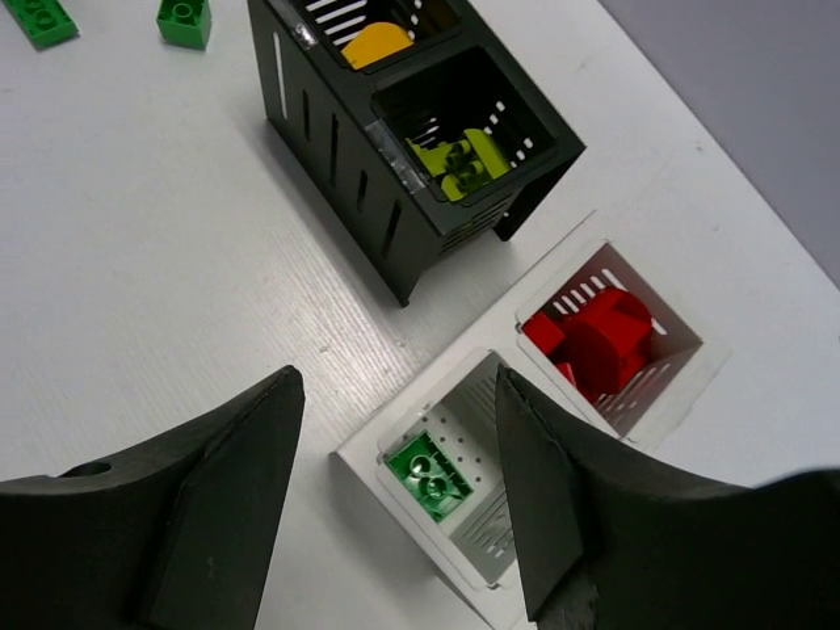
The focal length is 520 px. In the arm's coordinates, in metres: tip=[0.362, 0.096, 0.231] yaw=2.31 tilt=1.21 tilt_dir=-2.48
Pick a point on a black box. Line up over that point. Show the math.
Black box: pixel (348, 121)
Spot straight below the gripper: (366, 417)
Gap right in the picture ≈ -0.016 m
Gap up in the picture ≈ 0.156 m
Picture right, in the arm's axes = (cos(yaw), sin(yaw)) = (cos(2.31), sin(2.31)) = (-0.674, 0.739)
Picture up, in the arm's axes = (-sin(yaw), cos(yaw)) = (-0.739, -0.674)
Move = gap right · picture right + gap up · picture up = -0.016 · (-0.674, 0.739) + 0.156 · (-0.739, -0.674) = (-0.104, -0.117) m
New position = tip + move = (0.362, 0.096) + (-0.104, -0.117) = (0.258, -0.021) m
Length of the move = √((-0.104)² + (-0.117)²) = 0.157 m
Lined up to begin with (within 0.02 m)? 0.157 ≥ 0.02, so no
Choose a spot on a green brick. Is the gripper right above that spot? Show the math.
Green brick: pixel (185, 20)
Spot straight below the gripper: (366, 417)
Gap right in the picture ≈ -0.142 m
Gap up in the picture ≈ 0.311 m
Picture right, in the arm's axes = (cos(yaw), sin(yaw)) = (cos(2.31), sin(2.31)) = (-0.674, 0.739)
Picture up, in the arm's axes = (-sin(yaw), cos(yaw)) = (-0.739, -0.674)
Move = gap right · picture right + gap up · picture up = -0.142 · (-0.674, 0.739) + 0.311 · (-0.739, -0.674) = (-0.134, -0.315) m
New position = tip + move = (0.362, 0.096) + (-0.134, -0.315) = (0.228, -0.219) m
Length of the move = √((-0.134)² + (-0.315)²) = 0.342 m
Lined up (within 0.02 m)? 0.342 ≥ 0.02, so no
